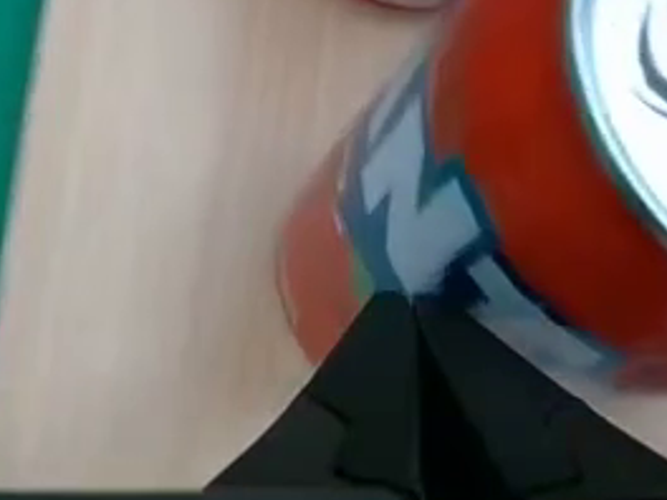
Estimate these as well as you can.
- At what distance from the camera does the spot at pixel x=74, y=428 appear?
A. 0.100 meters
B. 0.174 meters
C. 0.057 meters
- B
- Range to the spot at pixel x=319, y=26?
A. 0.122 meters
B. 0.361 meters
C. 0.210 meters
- C
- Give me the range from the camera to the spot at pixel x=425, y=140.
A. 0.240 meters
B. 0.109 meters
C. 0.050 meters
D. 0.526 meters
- B
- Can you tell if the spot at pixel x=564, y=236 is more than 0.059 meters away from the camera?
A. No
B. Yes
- B
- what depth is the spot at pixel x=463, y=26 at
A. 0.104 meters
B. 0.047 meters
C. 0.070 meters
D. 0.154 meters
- A
